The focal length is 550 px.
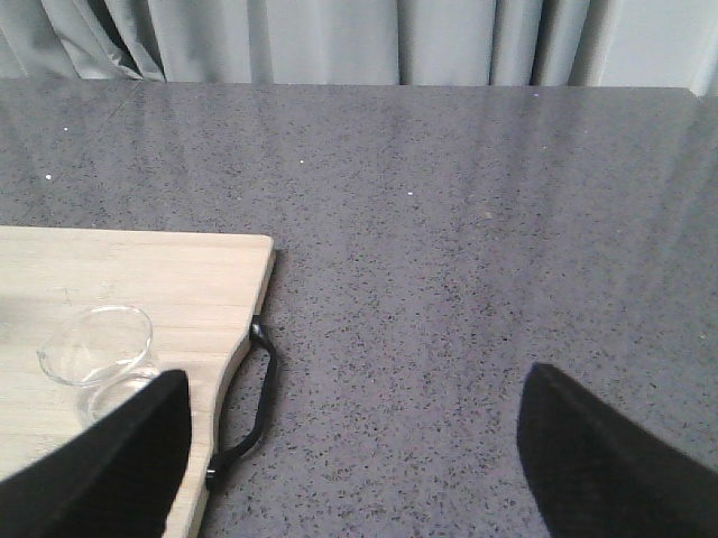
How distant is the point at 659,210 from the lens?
18.80 inches

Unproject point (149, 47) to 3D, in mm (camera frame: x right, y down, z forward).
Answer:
(-260, -254, 673)

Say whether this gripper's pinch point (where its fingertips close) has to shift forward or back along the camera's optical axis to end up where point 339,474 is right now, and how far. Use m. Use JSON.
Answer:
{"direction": "forward", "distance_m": 0.173}

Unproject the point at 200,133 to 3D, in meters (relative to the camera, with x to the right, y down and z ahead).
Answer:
(-0.174, -0.131, 0.587)

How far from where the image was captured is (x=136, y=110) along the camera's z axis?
2.067ft

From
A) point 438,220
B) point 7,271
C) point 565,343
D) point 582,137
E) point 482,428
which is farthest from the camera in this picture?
point 582,137

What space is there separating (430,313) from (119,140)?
1.280 ft

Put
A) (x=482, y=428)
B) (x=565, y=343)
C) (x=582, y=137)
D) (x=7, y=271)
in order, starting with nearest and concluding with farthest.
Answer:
(x=482, y=428)
(x=565, y=343)
(x=7, y=271)
(x=582, y=137)

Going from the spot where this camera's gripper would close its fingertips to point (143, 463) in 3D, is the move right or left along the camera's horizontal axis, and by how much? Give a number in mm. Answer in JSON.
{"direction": "left", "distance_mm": 36}

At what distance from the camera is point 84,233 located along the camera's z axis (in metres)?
0.421

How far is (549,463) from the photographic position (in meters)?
0.102

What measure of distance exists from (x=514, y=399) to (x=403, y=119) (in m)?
0.376

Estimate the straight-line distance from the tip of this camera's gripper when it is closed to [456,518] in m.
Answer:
0.189

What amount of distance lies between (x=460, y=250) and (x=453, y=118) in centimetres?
23.4

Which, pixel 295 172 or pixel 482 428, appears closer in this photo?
pixel 482 428

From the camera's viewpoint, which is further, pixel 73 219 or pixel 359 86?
pixel 359 86

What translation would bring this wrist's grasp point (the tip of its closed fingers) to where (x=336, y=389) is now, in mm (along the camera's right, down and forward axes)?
(-17, 48, 215)

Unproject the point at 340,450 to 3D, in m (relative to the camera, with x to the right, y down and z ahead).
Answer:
(-0.013, 0.106, 0.302)

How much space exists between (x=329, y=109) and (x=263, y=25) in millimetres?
144

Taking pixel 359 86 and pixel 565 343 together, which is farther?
pixel 359 86

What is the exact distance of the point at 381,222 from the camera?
0.464 m

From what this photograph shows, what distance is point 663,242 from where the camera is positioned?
443 mm

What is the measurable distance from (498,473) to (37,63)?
709mm

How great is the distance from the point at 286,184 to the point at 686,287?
13.25 inches

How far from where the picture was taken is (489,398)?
1.075 ft

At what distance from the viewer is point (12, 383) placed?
315 millimetres

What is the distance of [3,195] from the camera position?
49.6cm
